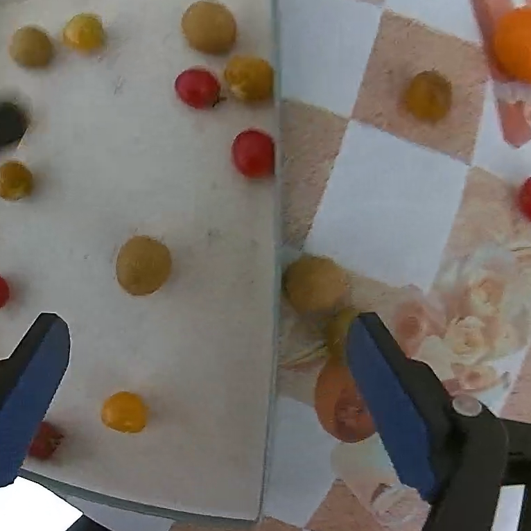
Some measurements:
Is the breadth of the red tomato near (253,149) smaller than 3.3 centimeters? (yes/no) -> Yes
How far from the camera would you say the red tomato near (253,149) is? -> 17.9 centimeters, roughly.
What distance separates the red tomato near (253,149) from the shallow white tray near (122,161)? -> Roughly 6.9 centimeters.
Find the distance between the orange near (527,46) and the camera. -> Around 14.2 centimeters.
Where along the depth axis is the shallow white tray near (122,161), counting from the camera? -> I'd say 21.0 centimeters.
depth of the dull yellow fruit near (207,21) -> Looks like 18.8 centimeters.
